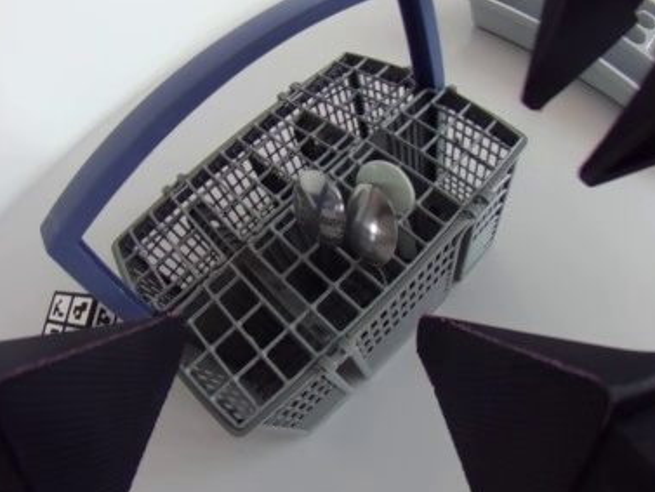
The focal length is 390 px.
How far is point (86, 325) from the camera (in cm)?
27.5
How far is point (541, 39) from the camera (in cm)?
13.1
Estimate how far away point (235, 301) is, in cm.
18.8
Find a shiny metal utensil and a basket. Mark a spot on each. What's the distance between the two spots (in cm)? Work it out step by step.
Shiny metal utensil: pixel (374, 228), depth ≈ 16.1 cm
Basket: pixel (304, 315), depth ≈ 17.2 cm
Difference in the image plane ≈ 4.8 cm
Depth difference = 17.2 - 16.1 = 1.1 cm
Total distance = √(difference in the image plane² + depth difference²) = √(4.8² + 1.1²) = 4.9 cm
